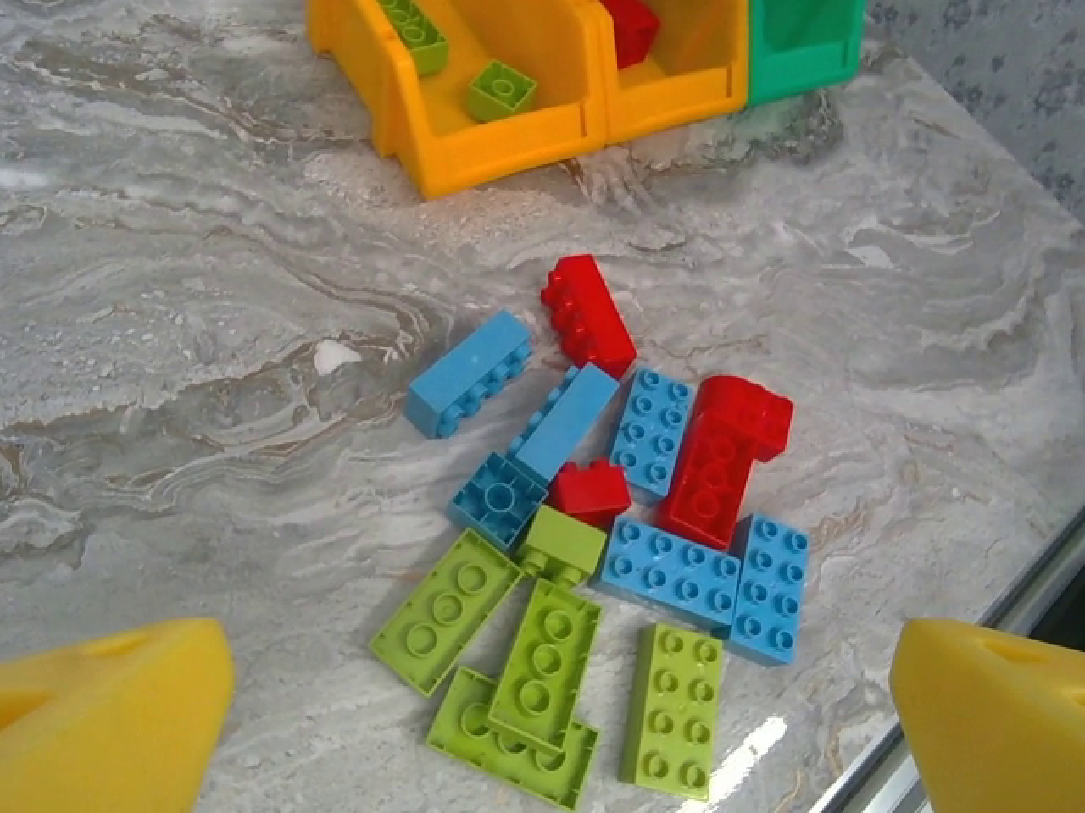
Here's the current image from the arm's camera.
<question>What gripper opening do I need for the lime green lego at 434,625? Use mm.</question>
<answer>30</answer>
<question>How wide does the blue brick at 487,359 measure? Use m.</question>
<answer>0.028</answer>
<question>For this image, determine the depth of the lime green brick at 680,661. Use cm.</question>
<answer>28.2</answer>
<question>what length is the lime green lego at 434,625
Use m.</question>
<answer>0.063</answer>
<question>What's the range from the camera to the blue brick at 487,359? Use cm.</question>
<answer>30.7</answer>
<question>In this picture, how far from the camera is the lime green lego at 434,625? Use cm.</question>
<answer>27.1</answer>
